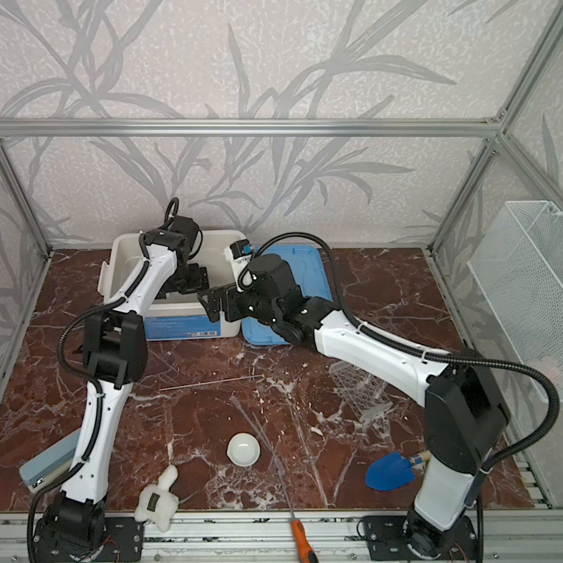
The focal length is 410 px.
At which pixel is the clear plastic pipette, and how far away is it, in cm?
(233, 399), 93.1 cm
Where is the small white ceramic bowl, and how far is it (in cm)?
(243, 450), 84.7 cm
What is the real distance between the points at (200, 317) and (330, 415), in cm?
36.3
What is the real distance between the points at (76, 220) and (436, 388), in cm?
104.2
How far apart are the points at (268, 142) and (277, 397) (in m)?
0.619
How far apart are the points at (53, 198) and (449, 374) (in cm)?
104.4
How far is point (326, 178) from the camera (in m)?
1.110
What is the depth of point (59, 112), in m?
0.958
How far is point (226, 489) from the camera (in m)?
0.811
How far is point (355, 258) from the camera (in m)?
1.221
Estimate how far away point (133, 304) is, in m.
0.678
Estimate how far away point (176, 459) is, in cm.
84.9
